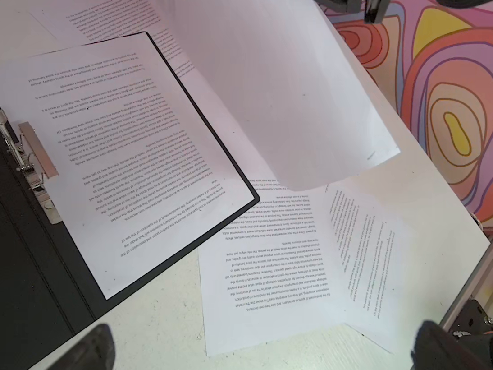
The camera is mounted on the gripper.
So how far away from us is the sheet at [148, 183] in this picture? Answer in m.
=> 0.38m
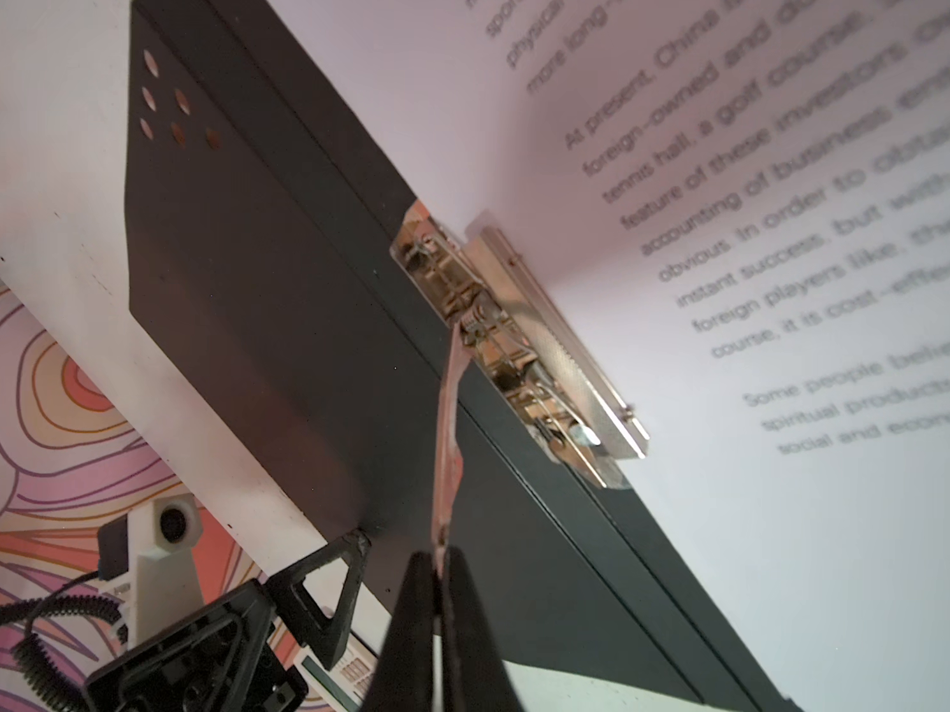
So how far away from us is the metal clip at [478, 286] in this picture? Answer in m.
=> 0.12m
